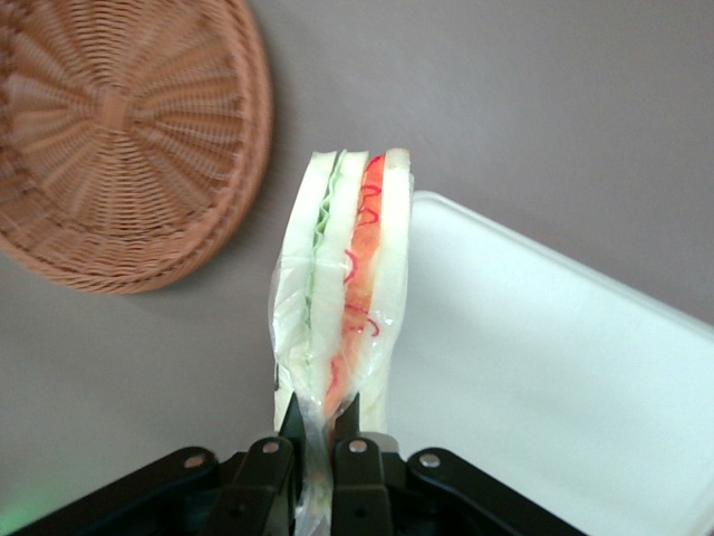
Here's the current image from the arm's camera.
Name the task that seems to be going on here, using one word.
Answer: Pick-and-place
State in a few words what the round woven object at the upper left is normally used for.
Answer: Holding or serving food
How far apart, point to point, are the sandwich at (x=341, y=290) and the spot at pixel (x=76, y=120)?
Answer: Around 356 millimeters, point to point.
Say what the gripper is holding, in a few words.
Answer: A wrapped sandwich
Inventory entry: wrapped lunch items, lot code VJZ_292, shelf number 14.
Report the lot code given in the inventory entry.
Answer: The lot code is VJZ_292.
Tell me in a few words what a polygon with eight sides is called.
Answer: An octagon
